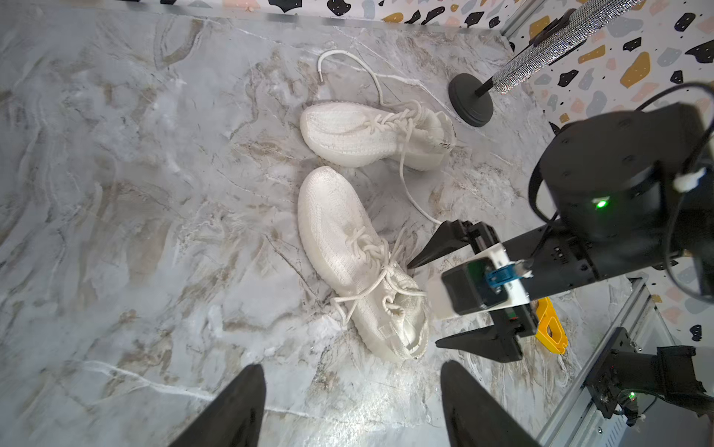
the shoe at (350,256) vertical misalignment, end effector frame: 7cm down
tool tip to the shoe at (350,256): 20cm
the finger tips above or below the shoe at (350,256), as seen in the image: below
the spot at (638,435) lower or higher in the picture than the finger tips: lower
